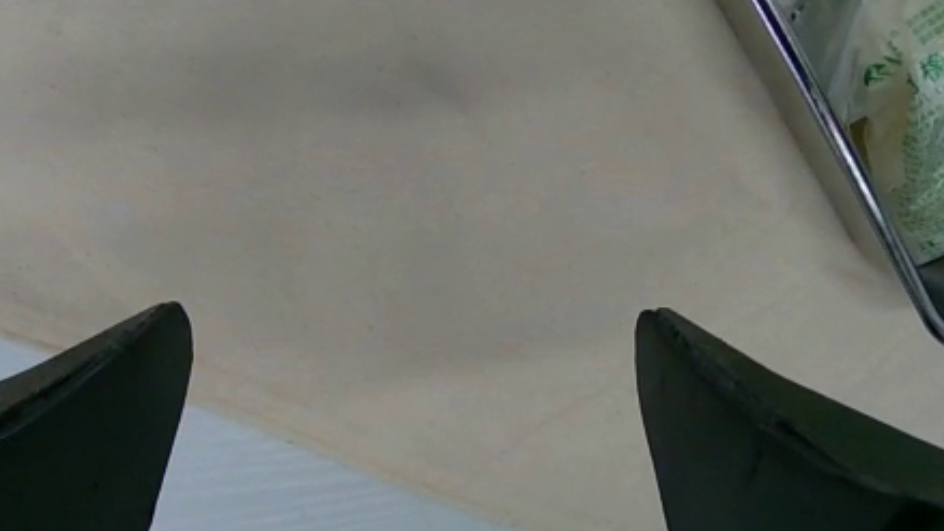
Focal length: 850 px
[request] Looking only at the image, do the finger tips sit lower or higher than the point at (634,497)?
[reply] Higher.
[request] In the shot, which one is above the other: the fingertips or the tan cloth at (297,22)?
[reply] The tan cloth at (297,22).
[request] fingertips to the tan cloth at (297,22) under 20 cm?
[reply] Yes.
